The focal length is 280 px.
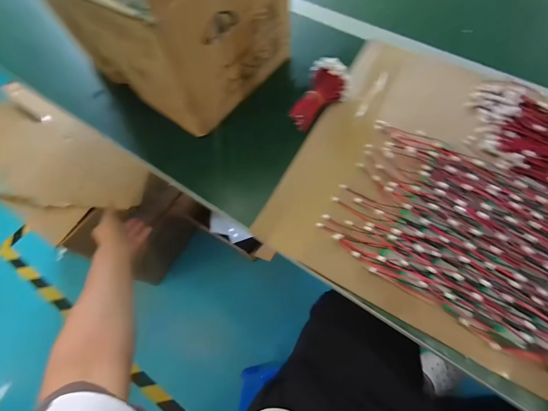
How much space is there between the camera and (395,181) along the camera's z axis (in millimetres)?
372

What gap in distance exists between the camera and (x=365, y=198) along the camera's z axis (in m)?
0.365

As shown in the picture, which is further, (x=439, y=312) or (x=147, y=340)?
(x=147, y=340)

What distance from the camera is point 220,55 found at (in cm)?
34.9

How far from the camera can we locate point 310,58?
0.554 m

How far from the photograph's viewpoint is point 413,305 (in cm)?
32.1

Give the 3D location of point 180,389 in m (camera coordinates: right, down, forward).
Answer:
(-0.352, 0.692, 1.041)

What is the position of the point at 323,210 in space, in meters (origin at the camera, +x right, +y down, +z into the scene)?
(0.065, 0.006, 0.370)

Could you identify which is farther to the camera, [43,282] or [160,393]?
[43,282]

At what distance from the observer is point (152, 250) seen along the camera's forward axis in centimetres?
105.7

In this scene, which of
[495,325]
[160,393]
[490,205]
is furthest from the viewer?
[160,393]

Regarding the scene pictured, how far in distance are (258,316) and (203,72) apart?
40.62 inches

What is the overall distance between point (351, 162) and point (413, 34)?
0.725 metres

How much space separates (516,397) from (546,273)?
135 millimetres

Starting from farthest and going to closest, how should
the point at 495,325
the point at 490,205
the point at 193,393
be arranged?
1. the point at 193,393
2. the point at 490,205
3. the point at 495,325

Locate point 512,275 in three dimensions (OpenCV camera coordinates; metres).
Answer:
(0.263, 0.077, 0.306)

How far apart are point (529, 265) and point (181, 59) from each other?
17.83 inches

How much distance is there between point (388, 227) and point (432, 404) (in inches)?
10.80

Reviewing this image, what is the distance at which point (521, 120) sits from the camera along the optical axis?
382mm

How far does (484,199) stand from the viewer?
344 mm

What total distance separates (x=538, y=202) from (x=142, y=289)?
43.94 inches

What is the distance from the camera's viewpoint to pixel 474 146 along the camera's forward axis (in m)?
0.382
